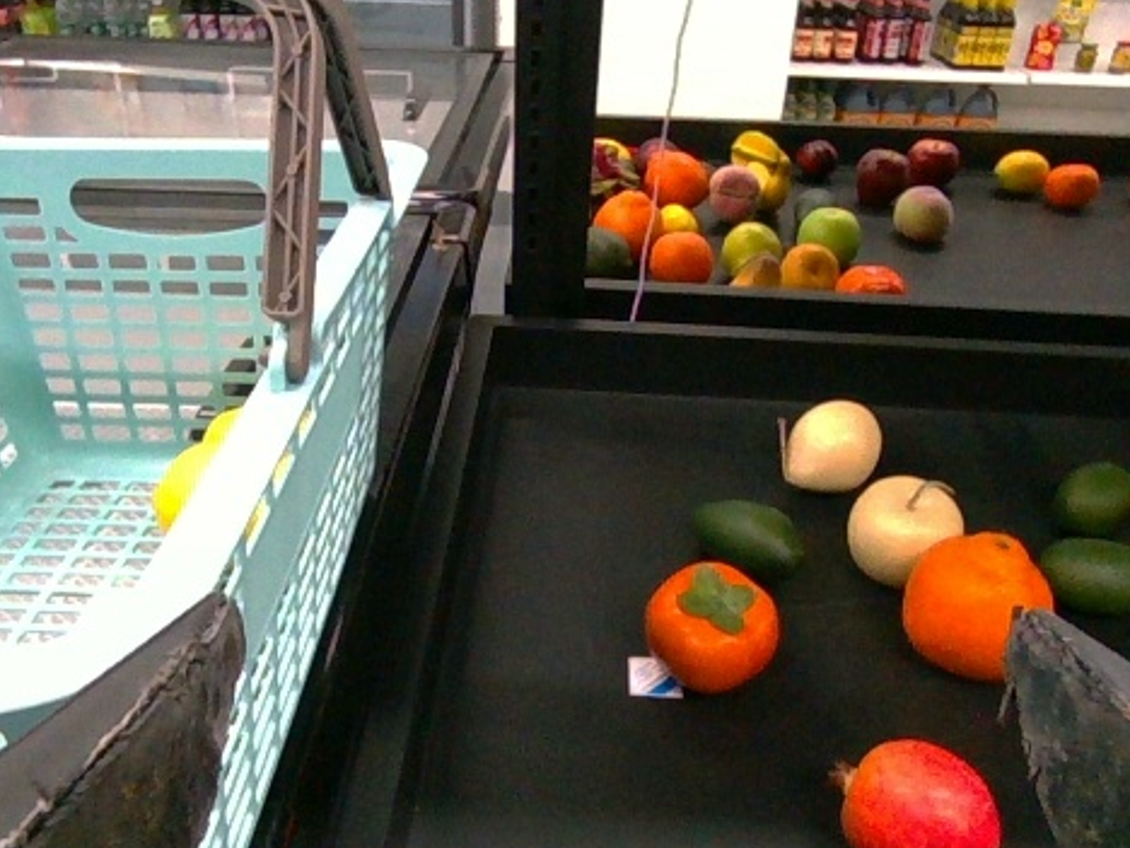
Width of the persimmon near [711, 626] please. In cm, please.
It measures about 8.4 centimeters.

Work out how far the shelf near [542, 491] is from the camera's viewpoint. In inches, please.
Estimated at 32.7 inches.

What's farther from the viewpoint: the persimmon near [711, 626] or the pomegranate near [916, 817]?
The farther one is the persimmon.

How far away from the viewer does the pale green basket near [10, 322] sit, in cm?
Roughly 52.5 centimeters.

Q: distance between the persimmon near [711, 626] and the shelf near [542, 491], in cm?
About 25.2 centimeters, straight-line.

